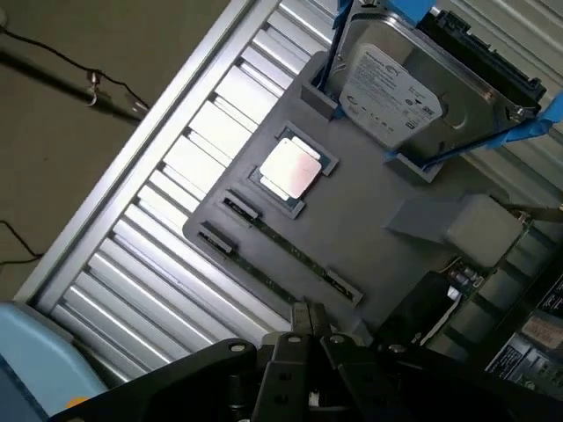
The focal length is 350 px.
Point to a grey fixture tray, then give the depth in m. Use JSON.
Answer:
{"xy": [369, 202], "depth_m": 0.306}

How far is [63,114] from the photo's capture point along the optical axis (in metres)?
1.197

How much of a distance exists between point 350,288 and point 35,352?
0.886ft

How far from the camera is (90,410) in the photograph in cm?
7.3

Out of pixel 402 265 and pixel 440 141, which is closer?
pixel 440 141

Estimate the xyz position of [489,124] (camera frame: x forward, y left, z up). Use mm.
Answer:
(176, -107, 47)

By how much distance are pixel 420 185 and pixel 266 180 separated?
135mm

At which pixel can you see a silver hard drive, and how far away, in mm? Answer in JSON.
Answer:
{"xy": [397, 83], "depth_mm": 199}

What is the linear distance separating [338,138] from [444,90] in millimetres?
133

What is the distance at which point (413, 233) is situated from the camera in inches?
9.37

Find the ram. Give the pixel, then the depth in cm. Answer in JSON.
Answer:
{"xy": [287, 250], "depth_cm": 30.9}

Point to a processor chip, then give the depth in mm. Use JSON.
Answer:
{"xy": [290, 171], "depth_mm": 294}

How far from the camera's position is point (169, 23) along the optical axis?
1.155 meters

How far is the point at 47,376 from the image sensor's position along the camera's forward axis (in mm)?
288

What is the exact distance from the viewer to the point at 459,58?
6.16 inches

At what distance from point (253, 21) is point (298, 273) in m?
0.233

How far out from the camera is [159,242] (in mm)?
324

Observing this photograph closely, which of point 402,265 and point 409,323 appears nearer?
point 409,323

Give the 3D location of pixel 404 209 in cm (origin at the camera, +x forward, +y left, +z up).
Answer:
(29.4, -10.5, 0.5)

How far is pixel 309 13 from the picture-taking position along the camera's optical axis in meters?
0.313

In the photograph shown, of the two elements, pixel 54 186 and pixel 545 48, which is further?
pixel 54 186
